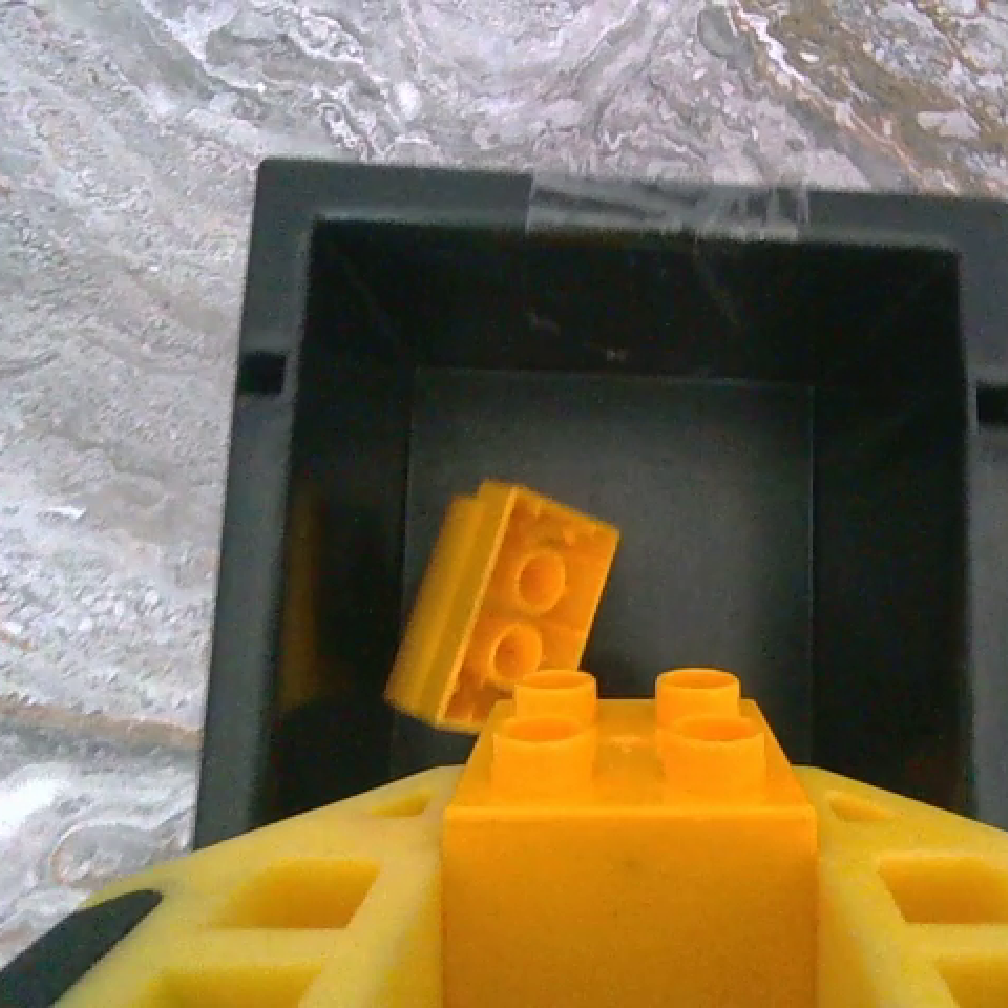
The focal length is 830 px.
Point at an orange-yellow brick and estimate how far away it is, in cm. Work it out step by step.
Location: (633, 851)
Endpoints: (444, 838), (815, 838)
Apparent span = 815 - 444 = 371 px
True span ~ 3.1 cm
Distance = focal length * true span / apparent span = 830 * 3.1 / 371 = 6.9 cm
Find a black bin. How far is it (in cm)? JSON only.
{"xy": [763, 379], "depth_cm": 19.9}
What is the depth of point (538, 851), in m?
0.069
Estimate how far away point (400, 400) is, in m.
0.184
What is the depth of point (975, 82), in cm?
22.0
